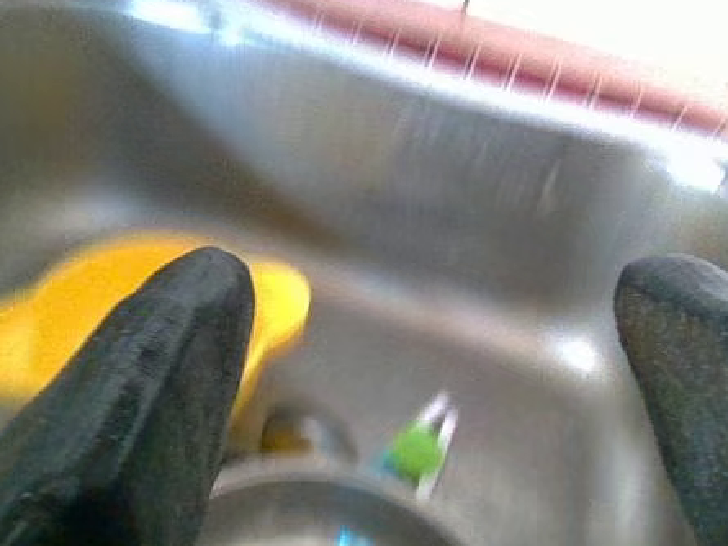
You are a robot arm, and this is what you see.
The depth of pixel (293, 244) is 15 in.
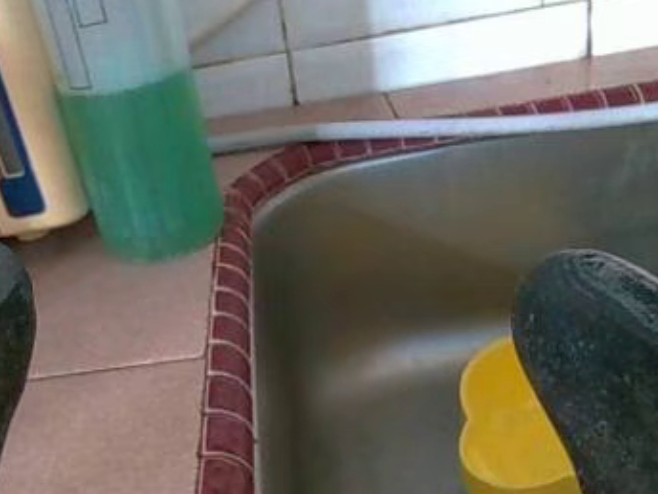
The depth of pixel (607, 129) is 18 in.
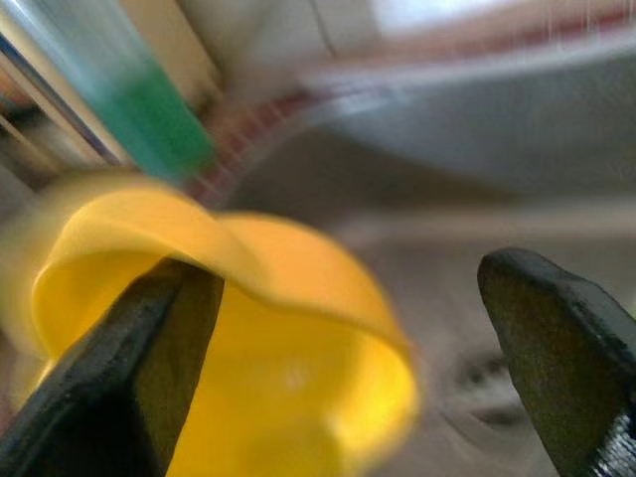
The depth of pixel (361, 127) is 13 in.
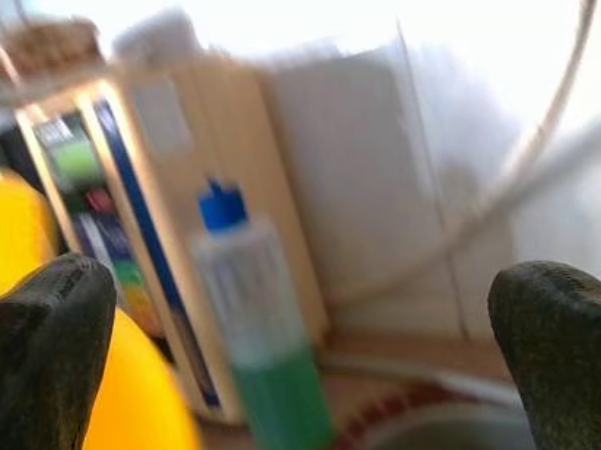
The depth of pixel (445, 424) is 17 in.
